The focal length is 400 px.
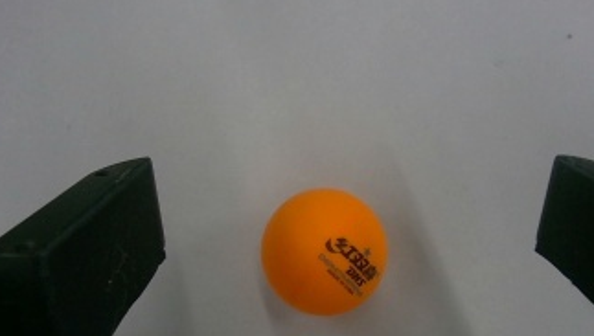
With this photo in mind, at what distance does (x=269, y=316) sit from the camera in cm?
14.2

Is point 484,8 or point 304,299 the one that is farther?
point 484,8

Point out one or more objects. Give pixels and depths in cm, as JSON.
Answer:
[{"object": "ball", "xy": [324, 252], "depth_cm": 10.9}]

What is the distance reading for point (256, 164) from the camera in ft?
0.526

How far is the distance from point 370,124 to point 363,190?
2.8 centimetres

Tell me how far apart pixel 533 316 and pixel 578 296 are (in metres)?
0.018

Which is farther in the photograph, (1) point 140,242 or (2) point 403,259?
(2) point 403,259

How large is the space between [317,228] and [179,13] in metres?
0.128

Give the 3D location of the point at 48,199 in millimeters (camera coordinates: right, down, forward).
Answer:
(-97, 12, 162)

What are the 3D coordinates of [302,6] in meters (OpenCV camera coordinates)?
(0.003, -0.073, 0.182)

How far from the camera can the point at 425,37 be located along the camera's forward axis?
173 mm

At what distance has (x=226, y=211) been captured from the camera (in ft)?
0.509

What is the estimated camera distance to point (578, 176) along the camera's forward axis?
0.254 feet

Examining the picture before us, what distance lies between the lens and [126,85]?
0.576 feet

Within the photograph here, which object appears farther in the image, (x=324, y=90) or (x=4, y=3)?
(x=4, y=3)

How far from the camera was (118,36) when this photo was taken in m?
0.184

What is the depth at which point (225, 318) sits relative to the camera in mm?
143

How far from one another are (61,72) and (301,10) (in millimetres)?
108
